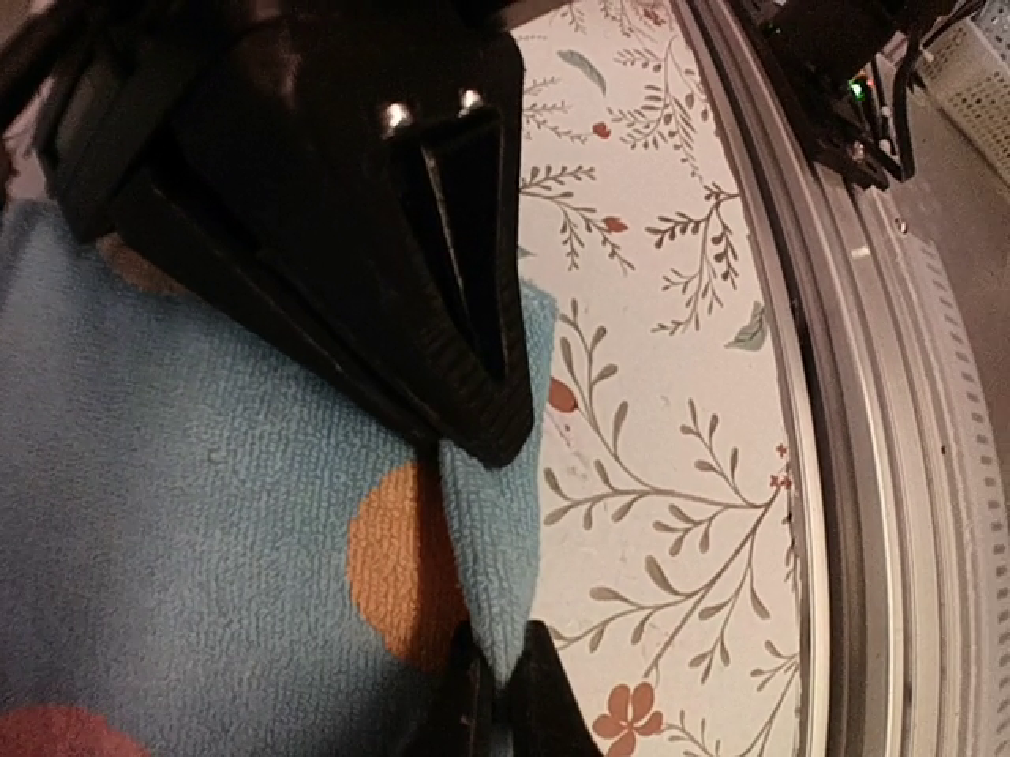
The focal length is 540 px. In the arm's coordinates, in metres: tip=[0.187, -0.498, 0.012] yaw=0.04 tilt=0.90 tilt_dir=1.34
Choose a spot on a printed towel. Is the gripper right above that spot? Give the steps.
Printed towel: pixel (190, 522)
Going straight down, the gripper lands at: (486, 639)
Offset right in the image ≈ -0.058 m
Offset up in the image ≈ 0.018 m
Image right, in the arm's axes = (cos(yaw), sin(yaw)) = (cos(0.04), sin(0.04)) = (0.999, 0.040)
Image up, in the arm's axes = (-sin(yaw), cos(yaw)) = (-0.040, 0.999)
Move = offset right × image right + offset up × image up = -0.058 × (0.999, 0.040) + 0.018 × (-0.040, 0.999) = (-0.059, 0.016) m
Target = tip + move = (0.187, -0.498) + (-0.059, 0.016) = (0.128, -0.482) m
Length of the move = √((-0.059)² + 0.016²) = 0.061 m
Lined up (within 0.02 m)? 0.061 ≥ 0.02, so no
